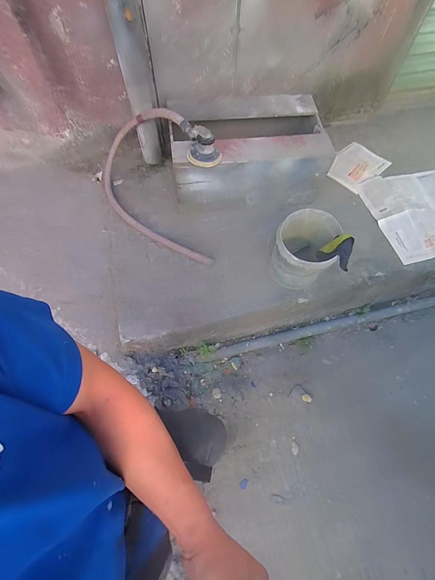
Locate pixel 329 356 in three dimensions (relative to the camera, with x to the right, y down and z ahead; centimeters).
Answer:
(59.4, 35.6, 148.2)

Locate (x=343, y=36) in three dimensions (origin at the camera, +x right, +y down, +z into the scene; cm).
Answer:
(66.8, -134.8, 148.0)

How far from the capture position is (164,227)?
139.2 cm

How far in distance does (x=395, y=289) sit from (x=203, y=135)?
120.3 centimetres

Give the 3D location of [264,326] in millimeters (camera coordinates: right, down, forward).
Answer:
(242, 188, 1422)

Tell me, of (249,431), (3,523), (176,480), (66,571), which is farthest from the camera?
(249,431)

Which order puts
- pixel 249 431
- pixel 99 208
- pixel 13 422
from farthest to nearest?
pixel 99 208 → pixel 249 431 → pixel 13 422

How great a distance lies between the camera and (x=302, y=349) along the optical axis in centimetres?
148.8

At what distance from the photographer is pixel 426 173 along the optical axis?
159.3 cm

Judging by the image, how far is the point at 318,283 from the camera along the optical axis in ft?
4.228

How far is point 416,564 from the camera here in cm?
107.0

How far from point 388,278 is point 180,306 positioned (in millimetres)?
1000

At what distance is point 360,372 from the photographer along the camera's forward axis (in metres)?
1.452

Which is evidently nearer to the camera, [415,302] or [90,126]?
[90,126]

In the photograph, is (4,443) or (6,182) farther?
(6,182)

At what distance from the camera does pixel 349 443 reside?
1.309 meters

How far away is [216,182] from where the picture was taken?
1.274 m

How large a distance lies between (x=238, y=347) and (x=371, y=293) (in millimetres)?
731

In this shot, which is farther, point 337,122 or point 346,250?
point 337,122

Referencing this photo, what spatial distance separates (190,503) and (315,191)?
4.642 feet

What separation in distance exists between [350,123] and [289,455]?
200.7 cm

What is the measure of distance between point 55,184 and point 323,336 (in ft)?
5.405

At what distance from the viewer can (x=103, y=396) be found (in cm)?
33.8
